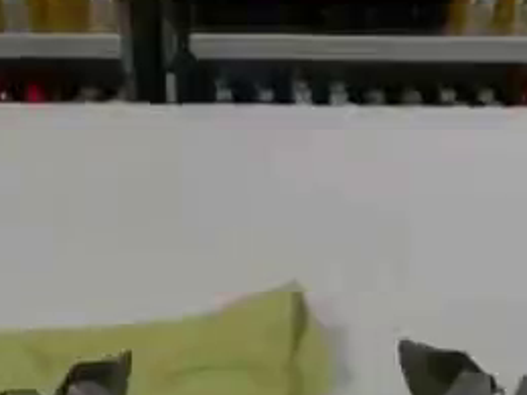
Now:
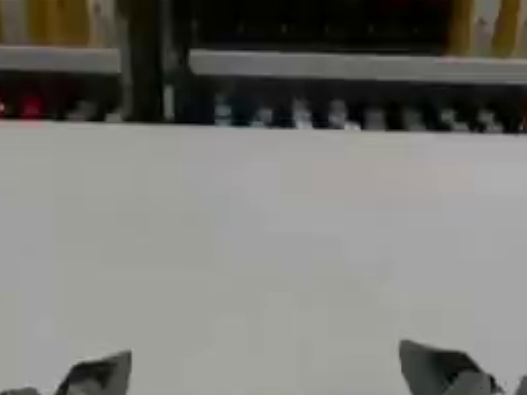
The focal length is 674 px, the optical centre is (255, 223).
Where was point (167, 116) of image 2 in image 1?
[169, 101]
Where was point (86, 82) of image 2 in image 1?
[87, 68]
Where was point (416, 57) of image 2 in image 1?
[416, 37]
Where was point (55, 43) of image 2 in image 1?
[56, 30]
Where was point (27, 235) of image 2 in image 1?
[42, 215]
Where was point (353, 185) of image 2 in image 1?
[359, 161]
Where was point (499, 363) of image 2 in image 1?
[507, 326]
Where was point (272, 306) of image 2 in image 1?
[285, 277]
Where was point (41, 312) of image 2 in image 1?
[61, 287]
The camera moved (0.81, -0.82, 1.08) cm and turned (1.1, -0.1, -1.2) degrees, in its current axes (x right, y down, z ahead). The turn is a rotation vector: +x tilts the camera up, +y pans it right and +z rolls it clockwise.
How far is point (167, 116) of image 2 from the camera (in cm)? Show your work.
Match in image 1: (169, 101)
Lens distortion: small
Without the rotation = (169, 101) rotated by (-1.1, 0.1, 1.2) degrees = (173, 113)
Parallax in x = 173 − 167 = 6 px, too small to triangulate
Depth ≈ 108.9 cm
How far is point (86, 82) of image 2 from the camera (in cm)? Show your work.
Match in image 1: (87, 68)
Lens distortion: small
Without the rotation = (87, 68) rotated by (-1.1, 0.1, 1.2) degrees = (92, 78)
Parallax in x = 92 − 86 = 6 px, too small to triangulate
Depth ≈ 130.1 cm
